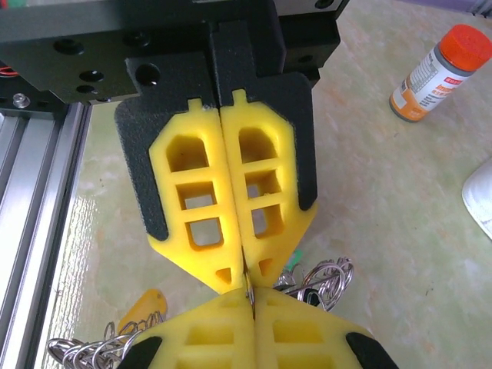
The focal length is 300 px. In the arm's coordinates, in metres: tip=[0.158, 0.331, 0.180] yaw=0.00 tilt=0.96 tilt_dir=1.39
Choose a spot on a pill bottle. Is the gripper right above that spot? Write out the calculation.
Pill bottle: pixel (463, 50)
Where the gripper would land: (202, 332)
Error right in the image ≈ 0.242 m
Error up in the image ≈ 0.253 m
Image right, in the arm's axes = (cos(yaw), sin(yaw)) = (cos(0.00), sin(0.00)) = (1.000, 0.000)
Image up, in the arm's axes = (-sin(yaw), cos(yaw)) = (0.000, 1.000)
Move = error right · image right + error up · image up = 0.242 · (1.000, 0.000) + 0.253 · (0.000, 1.000) = (0.242, 0.253) m
Target = tip + move = (0.158, 0.331) + (0.242, 0.253) = (0.400, 0.584) m
Distance to move = √(0.242² + 0.253²) = 0.350 m
Lined up (within 0.02 m)? 0.350 ≥ 0.02, so no
